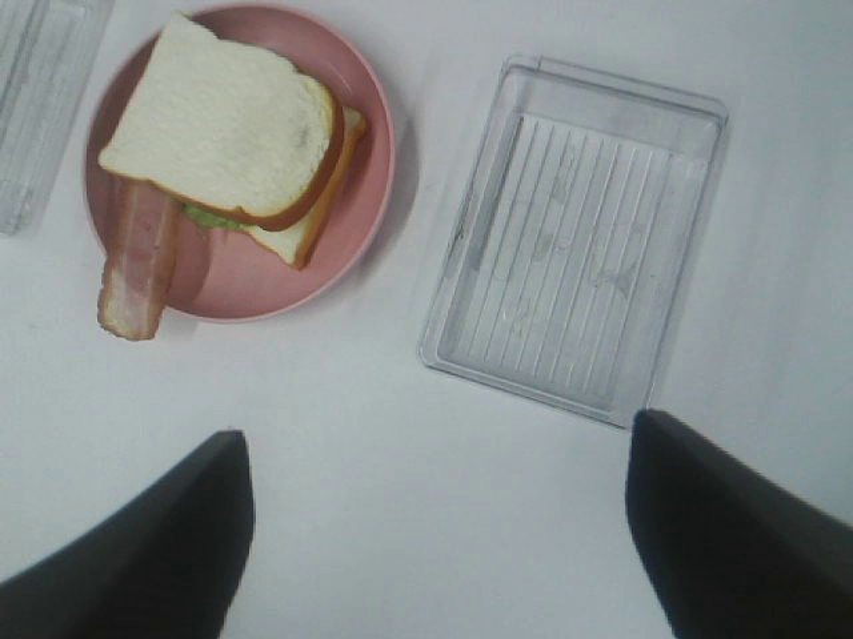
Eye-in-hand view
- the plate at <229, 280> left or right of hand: Left.
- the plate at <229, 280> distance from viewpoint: 17.3 inches.
